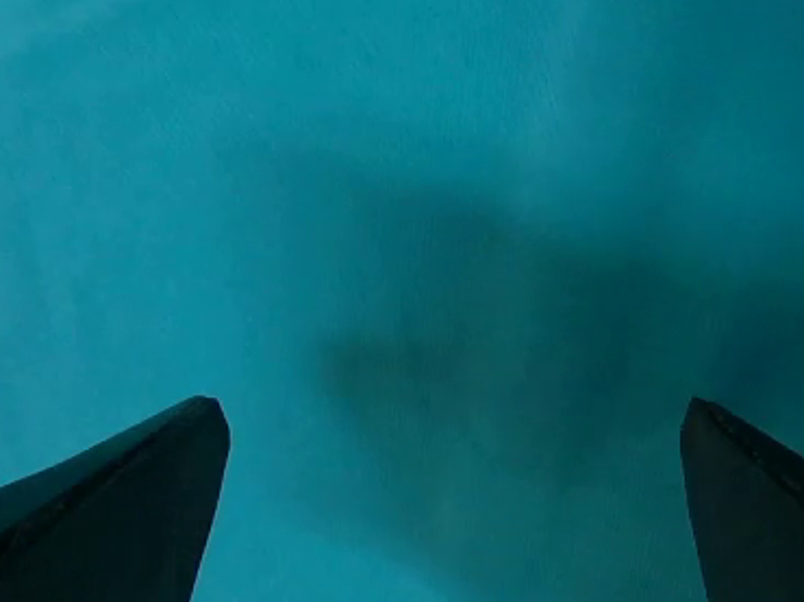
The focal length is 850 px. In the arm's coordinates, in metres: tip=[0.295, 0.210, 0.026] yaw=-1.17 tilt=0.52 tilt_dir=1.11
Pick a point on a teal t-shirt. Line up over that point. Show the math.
Teal t-shirt: at (453, 131)
Going straight down, the gripper lands at: (481, 380)
Error right in the image: about -0.005 m
Error up in the image: about 0.048 m
Image right, in the arm's axes = (cos(yaw), sin(yaw)) = (cos(-1.17), sin(-1.17)) = (0.390, -0.921)
Image up, in the arm's axes = (-sin(yaw), cos(yaw)) = (0.921, 0.390)
Move = error right * image right + error up * image up = -0.005 * (0.390, -0.921) + 0.048 * (0.921, 0.390) = (0.042, 0.023) m
Target = tip + move = (0.295, 0.210) + (0.042, 0.023) = (0.337, 0.233) m
Length of the move = sqrt(0.042^2 + 0.023^2) = 0.048 m
Lined up to begin with (within 0.02 m)? 0.048 >= 0.02, so no
